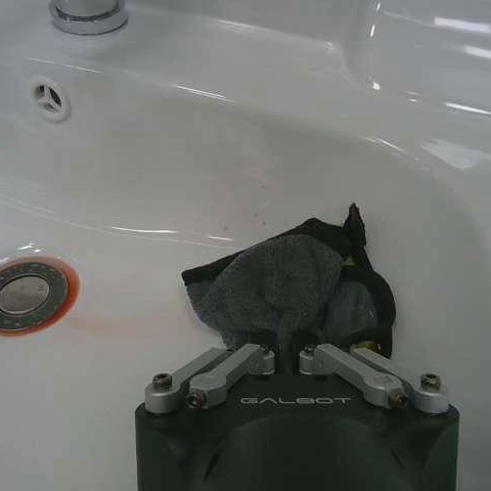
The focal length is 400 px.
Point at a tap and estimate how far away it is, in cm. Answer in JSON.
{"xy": [104, 19], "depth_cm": 24.8}
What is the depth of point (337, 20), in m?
0.27
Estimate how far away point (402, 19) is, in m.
0.26
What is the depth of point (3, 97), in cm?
25.3
